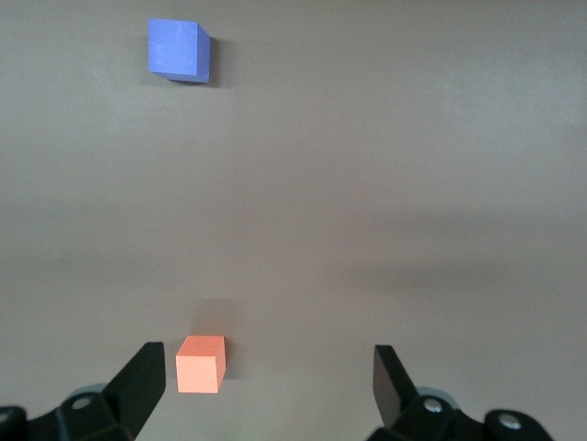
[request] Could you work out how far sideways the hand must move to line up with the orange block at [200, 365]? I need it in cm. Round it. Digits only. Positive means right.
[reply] -13
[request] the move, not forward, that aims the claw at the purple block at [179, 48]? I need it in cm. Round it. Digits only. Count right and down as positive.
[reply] -13, -24
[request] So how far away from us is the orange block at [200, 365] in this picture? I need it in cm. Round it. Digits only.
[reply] 53
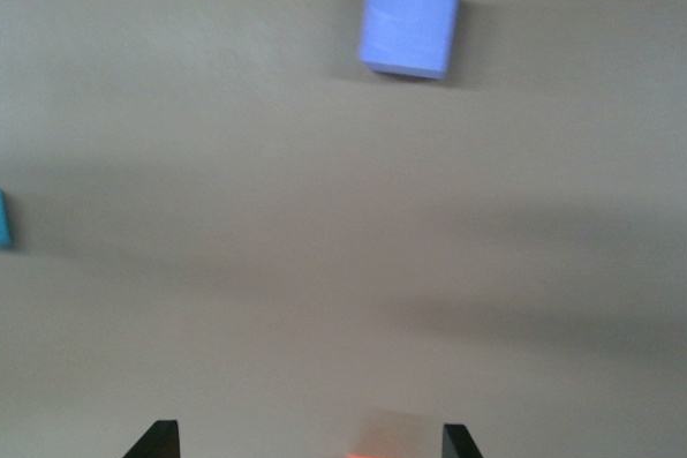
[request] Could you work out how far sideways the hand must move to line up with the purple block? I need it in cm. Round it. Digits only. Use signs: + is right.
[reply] +6
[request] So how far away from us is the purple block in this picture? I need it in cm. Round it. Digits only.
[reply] 30
